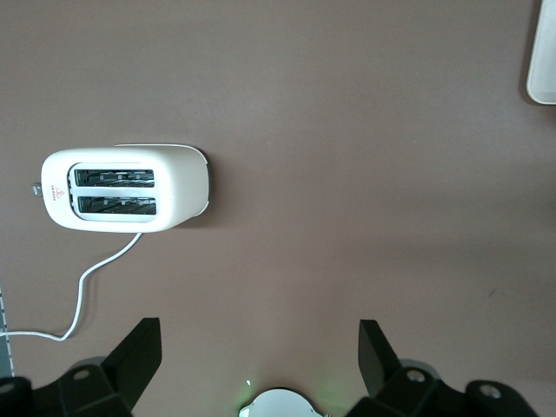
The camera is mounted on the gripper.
For the log: distance between the toaster @ x=126, y=188 and point x=514, y=191? If something is missing from the image, reply "can't see it".
Answer: Approx. 64.7 cm.
Compared with point x=150, y=315, is point x=312, y=122 farther from the camera? Yes or no?
Answer: No.
